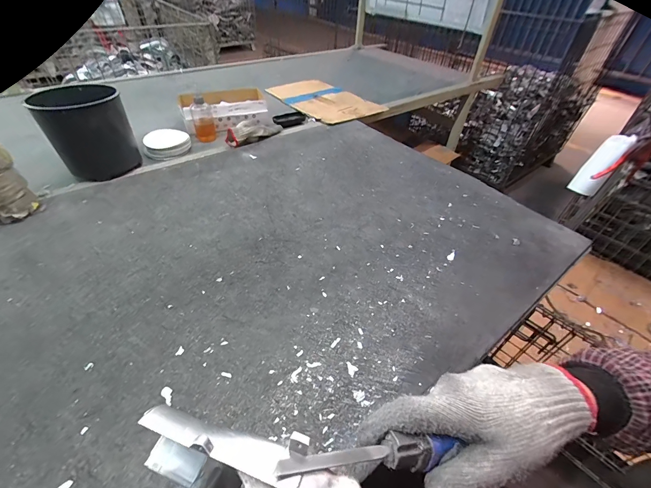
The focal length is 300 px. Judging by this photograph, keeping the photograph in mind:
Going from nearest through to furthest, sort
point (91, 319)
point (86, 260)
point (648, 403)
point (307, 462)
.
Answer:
point (307, 462) → point (648, 403) → point (91, 319) → point (86, 260)

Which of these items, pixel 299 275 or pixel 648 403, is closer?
pixel 648 403

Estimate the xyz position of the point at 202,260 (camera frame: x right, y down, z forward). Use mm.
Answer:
(-227, 31, 556)

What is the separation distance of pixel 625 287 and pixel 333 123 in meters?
1.558

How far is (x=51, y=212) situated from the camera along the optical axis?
2.097 ft

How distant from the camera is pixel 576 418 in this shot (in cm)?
23.9

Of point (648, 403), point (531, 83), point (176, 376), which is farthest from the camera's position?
point (531, 83)

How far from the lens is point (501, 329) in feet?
1.571

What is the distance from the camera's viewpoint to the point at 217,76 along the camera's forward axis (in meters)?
1.346

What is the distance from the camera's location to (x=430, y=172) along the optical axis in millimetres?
836

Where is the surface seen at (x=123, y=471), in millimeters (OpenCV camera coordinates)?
(-217, 245, 325)

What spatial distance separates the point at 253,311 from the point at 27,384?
293 mm

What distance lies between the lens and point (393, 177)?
0.805 metres

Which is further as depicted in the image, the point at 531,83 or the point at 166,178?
the point at 531,83

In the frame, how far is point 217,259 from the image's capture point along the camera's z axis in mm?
559

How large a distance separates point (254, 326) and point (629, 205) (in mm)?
1903

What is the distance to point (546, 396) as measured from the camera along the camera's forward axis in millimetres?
247

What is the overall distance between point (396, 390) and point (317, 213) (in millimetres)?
395

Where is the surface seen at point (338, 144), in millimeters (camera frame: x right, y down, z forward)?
(40, -304, 924)

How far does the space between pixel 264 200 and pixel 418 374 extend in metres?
0.484

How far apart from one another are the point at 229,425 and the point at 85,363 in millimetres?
223

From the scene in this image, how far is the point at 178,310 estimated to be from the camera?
18.70 inches
